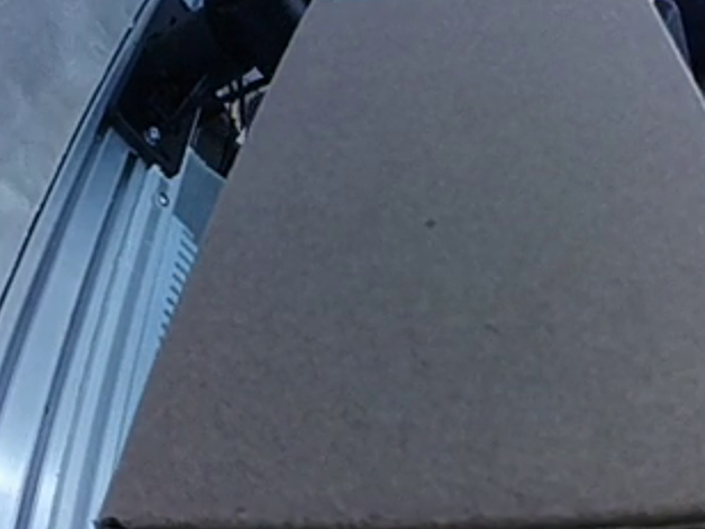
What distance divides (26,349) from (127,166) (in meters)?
0.178

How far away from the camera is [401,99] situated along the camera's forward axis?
0.100 m

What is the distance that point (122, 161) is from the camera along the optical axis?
52.3cm

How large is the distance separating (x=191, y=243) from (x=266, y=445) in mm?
505

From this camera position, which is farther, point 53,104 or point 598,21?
point 53,104

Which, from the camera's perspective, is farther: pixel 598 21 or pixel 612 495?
pixel 598 21

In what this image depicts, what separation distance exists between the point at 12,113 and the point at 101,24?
0.151m

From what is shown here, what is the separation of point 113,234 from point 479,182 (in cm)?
43.3

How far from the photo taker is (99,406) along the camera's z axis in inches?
16.30

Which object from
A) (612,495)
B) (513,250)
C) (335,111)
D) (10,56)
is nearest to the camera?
(612,495)

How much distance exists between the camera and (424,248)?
77 mm

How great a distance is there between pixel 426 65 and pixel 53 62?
450mm

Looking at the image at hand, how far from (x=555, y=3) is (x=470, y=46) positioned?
0.059 feet

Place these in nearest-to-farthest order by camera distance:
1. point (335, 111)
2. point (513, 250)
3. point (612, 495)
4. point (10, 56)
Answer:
point (612, 495), point (513, 250), point (335, 111), point (10, 56)

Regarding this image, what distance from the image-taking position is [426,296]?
7.2 centimetres

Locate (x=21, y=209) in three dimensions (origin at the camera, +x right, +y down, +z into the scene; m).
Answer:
(-0.183, -0.027, 0.421)

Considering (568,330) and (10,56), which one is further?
(10,56)

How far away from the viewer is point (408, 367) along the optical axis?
6.6 centimetres

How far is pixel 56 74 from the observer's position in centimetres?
49.1

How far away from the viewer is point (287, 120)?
10.1 centimetres

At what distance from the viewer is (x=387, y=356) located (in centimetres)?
6.7

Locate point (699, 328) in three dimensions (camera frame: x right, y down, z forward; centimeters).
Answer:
(2.9, 0.6, 6.3)

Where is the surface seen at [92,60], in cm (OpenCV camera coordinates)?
(-18.4, -13.7, 53.4)
